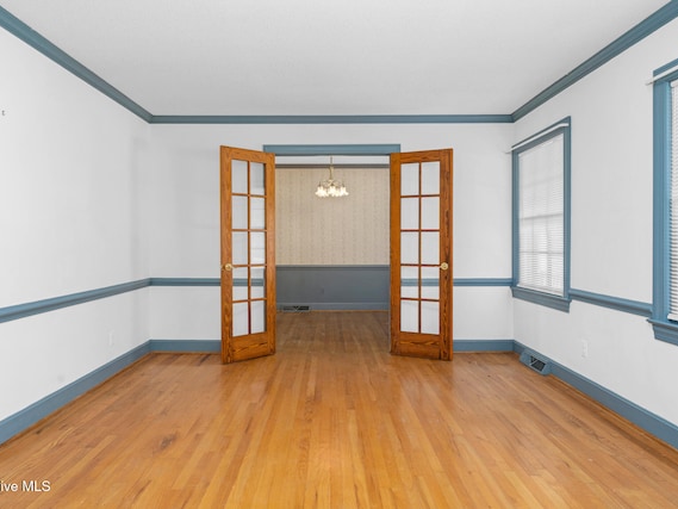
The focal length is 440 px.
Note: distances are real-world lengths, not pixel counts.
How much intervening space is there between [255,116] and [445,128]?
2.13m

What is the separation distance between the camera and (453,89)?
4125mm

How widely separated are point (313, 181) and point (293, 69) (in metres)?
4.46

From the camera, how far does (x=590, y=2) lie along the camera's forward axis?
8.78 feet

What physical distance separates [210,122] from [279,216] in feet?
11.0

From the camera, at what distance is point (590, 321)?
3520mm

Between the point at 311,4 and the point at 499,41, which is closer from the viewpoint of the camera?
the point at 311,4

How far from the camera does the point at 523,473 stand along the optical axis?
2326 millimetres

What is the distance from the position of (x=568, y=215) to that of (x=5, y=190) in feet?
13.8

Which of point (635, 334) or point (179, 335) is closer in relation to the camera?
point (635, 334)

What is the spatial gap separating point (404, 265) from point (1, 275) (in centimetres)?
364

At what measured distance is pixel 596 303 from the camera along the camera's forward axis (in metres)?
3.43

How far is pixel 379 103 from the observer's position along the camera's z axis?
14.7ft

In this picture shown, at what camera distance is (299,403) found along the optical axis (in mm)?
3312

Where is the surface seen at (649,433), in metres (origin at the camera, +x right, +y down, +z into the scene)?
(1.95, 1.13, 2.82)

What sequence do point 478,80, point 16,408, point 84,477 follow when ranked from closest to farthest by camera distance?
1. point 84,477
2. point 16,408
3. point 478,80

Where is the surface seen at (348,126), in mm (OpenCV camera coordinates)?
(104, -1433, 4933)

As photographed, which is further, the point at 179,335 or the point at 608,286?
the point at 179,335

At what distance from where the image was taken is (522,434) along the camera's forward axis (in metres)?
2.81

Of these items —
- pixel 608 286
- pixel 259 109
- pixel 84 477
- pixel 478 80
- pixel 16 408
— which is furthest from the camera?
pixel 259 109

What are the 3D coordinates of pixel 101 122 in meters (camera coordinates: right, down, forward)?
(-2.11, -1.18, 3.83)

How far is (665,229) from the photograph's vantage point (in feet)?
9.01

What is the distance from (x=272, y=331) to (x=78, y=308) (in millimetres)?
1982
